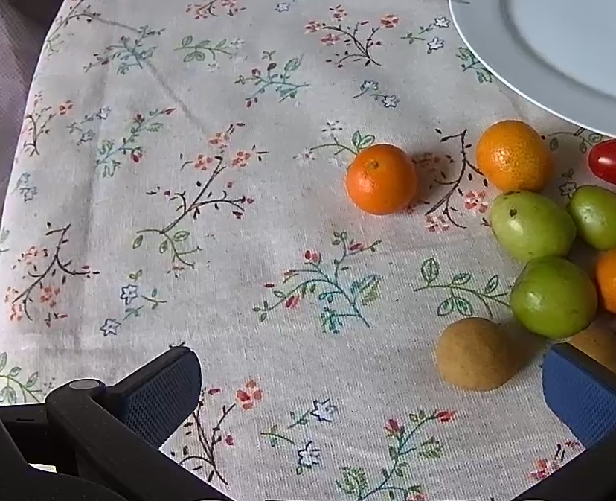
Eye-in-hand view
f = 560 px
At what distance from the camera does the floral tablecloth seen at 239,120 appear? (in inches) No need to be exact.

11 in

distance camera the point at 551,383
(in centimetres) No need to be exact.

13 cm

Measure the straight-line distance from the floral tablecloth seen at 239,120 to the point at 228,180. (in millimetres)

39 mm

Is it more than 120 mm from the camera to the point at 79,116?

Yes

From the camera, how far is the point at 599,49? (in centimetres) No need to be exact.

25 cm

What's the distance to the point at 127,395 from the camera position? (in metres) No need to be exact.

0.11 m

